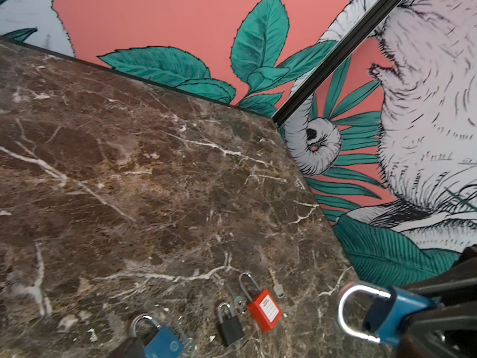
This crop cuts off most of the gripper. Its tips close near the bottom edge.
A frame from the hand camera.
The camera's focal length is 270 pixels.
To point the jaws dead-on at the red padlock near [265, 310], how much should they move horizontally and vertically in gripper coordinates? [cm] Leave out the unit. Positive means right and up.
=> (0.2, -24.2)
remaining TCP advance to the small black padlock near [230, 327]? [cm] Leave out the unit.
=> 19.4
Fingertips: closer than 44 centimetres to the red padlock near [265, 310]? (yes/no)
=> yes
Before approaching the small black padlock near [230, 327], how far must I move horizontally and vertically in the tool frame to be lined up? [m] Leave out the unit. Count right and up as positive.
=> (-0.046, -0.228)
